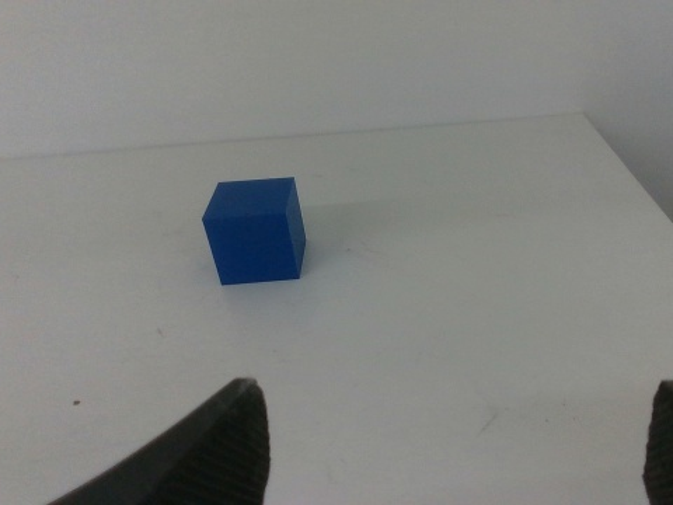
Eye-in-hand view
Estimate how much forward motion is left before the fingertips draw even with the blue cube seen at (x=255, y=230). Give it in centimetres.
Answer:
27.1 centimetres
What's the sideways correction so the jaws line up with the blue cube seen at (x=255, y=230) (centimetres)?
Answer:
Left: 11.2 centimetres
